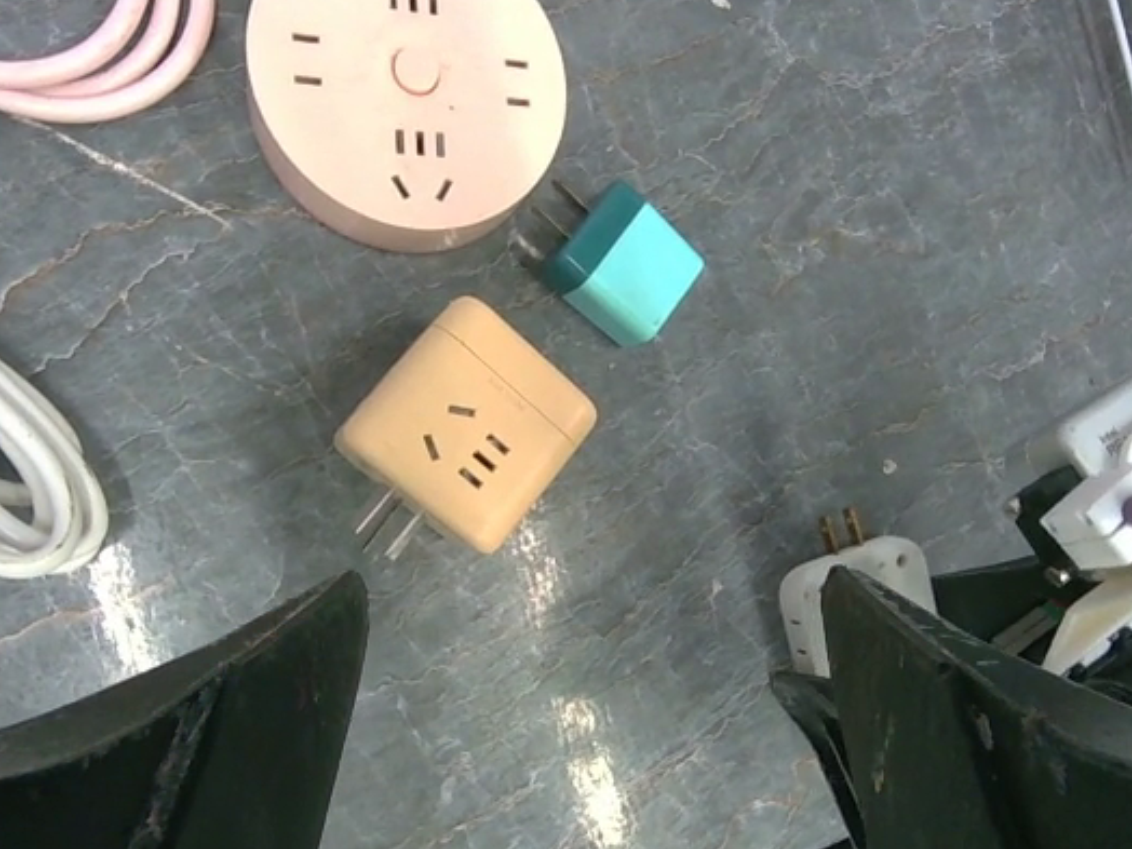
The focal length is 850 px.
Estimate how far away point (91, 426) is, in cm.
26.0
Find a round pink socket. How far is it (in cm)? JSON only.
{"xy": [407, 87], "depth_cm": 26.4}
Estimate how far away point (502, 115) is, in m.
0.276
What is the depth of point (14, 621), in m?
0.253
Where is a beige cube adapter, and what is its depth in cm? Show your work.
Pixel: (465, 424)
Endpoints: (405, 504), (535, 353)
Size in the image = √((535 − 405)² + (504 − 353)²) = 199 px
Real size ≈ 5.8 cm
Distance = focal length × real size / size in the image = 850 × 5.8 / 199 = 24.8 cm
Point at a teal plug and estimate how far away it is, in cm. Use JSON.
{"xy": [627, 264], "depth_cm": 29.5}
